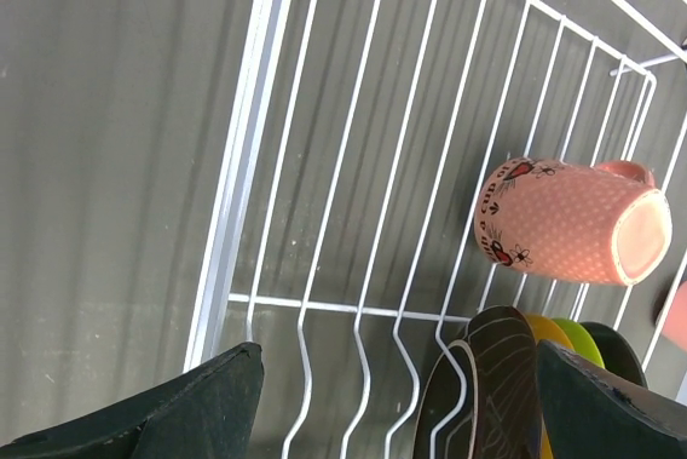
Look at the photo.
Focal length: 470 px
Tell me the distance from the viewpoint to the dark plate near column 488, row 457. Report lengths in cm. 20.7 cm
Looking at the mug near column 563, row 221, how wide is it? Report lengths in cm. 6.1 cm
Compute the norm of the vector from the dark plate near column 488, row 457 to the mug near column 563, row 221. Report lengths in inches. 4.7 in
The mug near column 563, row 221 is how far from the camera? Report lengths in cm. 23.5 cm
